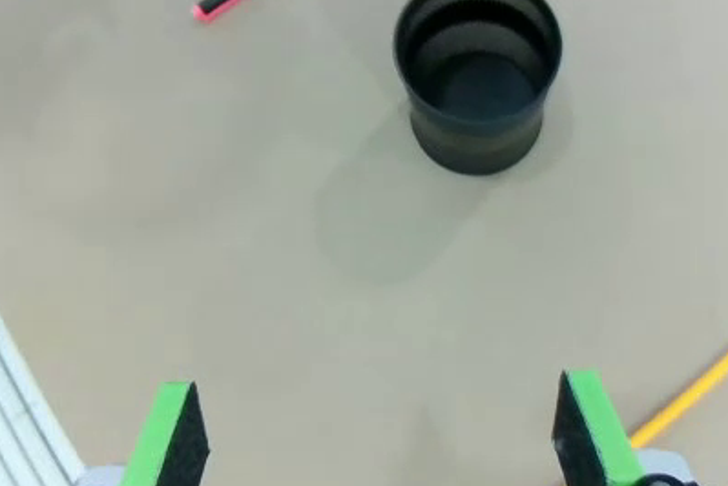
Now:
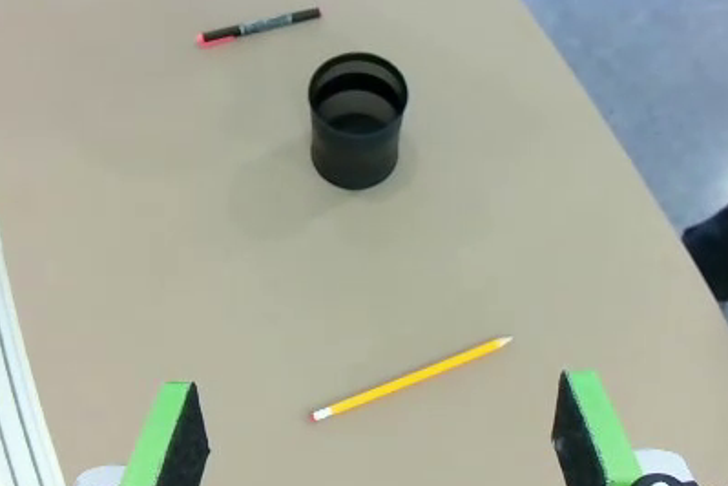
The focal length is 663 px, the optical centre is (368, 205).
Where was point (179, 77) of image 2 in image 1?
[188, 74]
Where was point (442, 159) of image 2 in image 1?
[600, 86]
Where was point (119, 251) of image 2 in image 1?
[191, 355]
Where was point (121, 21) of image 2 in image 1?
[84, 20]
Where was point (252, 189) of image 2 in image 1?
[346, 210]
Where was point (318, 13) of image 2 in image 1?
out of view
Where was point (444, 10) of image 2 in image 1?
out of view
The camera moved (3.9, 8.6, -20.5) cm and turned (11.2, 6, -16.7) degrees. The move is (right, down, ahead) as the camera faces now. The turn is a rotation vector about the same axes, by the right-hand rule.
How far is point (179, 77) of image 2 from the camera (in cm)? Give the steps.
In image 1: (188, 74)
Lens distortion: too large to triangulate
Estimated depth ≈ 65.1 cm
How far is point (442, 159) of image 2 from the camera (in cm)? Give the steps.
In image 1: (600, 86)
Lens distortion: too large to triangulate
Estimated depth ≈ 62.4 cm
